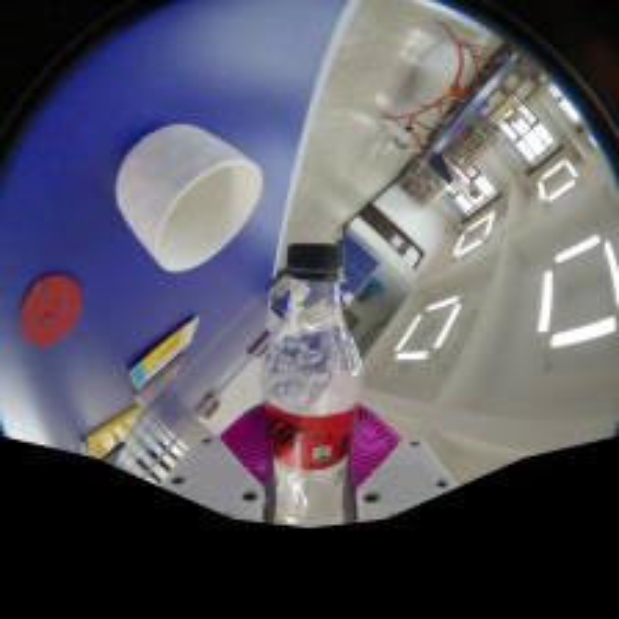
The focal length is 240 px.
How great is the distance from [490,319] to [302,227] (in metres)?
3.426

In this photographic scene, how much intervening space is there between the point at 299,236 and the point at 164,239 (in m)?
4.094

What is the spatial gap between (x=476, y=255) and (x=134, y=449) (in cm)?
684.1

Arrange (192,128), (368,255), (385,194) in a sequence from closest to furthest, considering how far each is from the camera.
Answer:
1. (192,128)
2. (368,255)
3. (385,194)

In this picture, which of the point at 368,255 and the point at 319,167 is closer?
the point at 319,167

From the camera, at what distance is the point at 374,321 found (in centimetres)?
897.4

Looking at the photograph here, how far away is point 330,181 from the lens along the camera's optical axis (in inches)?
117.02

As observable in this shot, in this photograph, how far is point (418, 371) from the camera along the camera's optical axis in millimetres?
4899

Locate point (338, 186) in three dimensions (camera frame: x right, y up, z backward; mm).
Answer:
(456, 1951, -3499)

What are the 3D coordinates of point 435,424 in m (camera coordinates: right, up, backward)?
(1.567, -1.444, -2.471)

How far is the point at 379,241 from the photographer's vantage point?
23.936 feet

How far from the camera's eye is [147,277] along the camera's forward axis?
0.851ft

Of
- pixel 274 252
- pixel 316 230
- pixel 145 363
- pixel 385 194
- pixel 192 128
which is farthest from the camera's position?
pixel 385 194

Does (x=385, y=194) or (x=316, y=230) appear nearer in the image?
(x=316, y=230)

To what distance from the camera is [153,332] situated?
37.4 centimetres

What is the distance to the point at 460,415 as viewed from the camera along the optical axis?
7.168ft

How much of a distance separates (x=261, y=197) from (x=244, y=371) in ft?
20.221

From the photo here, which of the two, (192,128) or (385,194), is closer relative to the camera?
(192,128)

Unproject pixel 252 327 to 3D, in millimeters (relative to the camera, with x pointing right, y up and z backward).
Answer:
(-360, -118, -1495)

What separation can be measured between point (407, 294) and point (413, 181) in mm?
4646

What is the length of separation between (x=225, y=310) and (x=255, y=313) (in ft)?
1.660

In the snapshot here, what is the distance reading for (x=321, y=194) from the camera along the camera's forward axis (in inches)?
125.96

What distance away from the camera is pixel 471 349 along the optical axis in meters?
2.978
